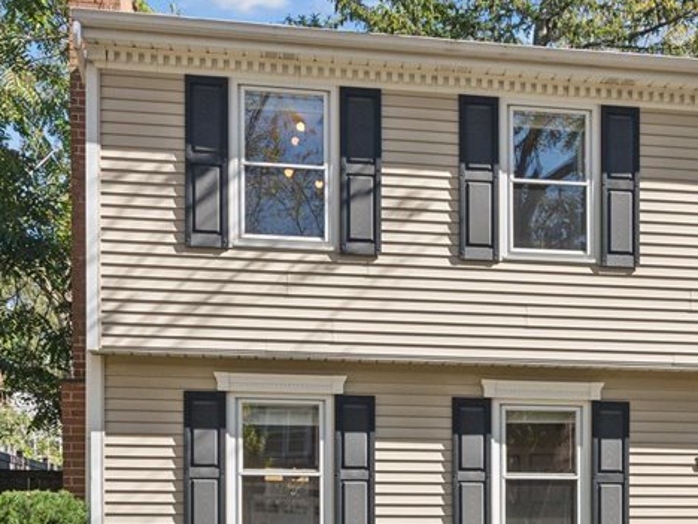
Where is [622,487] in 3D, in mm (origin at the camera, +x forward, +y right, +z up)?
(12244, 2551, -2104)

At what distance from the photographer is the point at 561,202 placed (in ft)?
40.9

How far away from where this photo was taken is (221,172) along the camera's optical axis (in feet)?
39.5

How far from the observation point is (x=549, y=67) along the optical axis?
40.3 feet

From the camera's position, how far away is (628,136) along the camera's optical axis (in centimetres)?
1250

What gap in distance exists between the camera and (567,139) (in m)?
12.5

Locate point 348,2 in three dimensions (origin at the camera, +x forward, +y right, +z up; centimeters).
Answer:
(2371, 1, 456)

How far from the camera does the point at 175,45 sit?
11.9 metres

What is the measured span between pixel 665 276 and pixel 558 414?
166cm

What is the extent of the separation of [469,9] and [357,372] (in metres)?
12.5

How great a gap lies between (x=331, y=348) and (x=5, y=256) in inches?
255

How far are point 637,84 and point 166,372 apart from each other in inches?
200

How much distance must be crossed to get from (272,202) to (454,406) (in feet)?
8.16

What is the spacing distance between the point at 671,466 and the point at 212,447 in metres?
4.27

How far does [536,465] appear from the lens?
12.3 metres

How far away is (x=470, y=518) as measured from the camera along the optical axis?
12.1 m

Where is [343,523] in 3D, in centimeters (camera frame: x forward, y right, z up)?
(1196, -4, -232)

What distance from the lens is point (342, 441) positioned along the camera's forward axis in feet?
39.5
